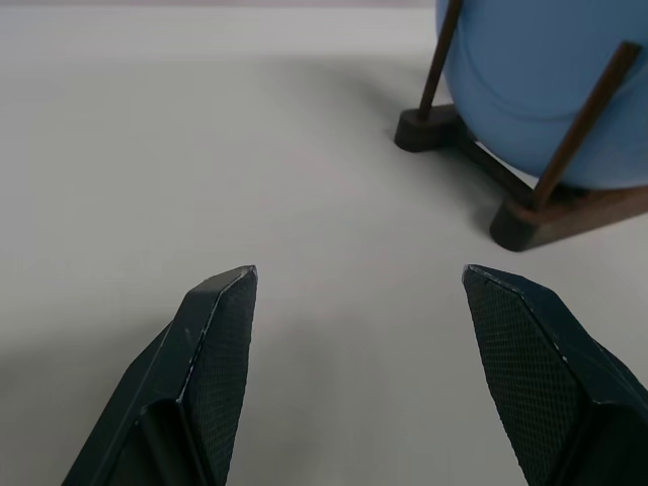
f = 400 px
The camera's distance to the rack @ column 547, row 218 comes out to 19.1 centimeters.
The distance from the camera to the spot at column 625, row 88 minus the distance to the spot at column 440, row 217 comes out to -5.9 centimeters.
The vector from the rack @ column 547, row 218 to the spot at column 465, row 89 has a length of 8.5 centimeters.
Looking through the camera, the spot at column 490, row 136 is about 21.7 centimeters away.
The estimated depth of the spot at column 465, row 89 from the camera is 22.3 centimeters.
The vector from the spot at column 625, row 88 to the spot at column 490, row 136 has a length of 7.0 centimeters.
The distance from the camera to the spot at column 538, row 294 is 7.7 centimeters.
